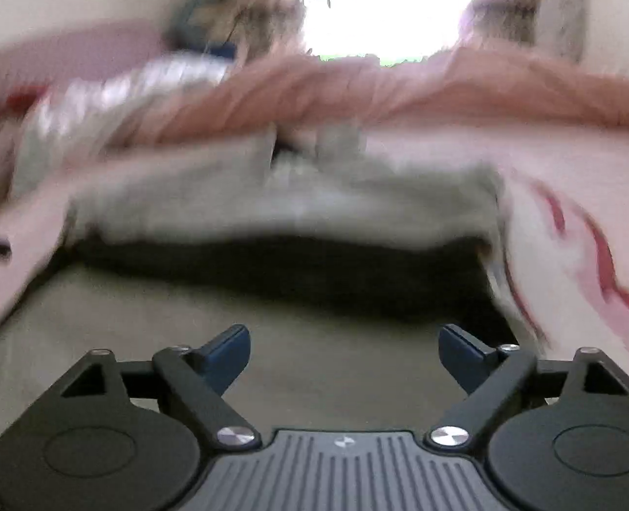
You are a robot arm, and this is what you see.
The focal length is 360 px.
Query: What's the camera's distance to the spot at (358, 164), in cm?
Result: 39.7 cm
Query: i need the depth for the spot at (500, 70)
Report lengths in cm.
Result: 64.8 cm
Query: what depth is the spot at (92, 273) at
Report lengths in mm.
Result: 332 mm
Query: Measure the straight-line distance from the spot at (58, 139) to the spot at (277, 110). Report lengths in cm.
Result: 60.0 cm
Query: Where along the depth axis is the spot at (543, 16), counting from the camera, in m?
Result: 1.554 m
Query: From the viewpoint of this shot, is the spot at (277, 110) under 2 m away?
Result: yes
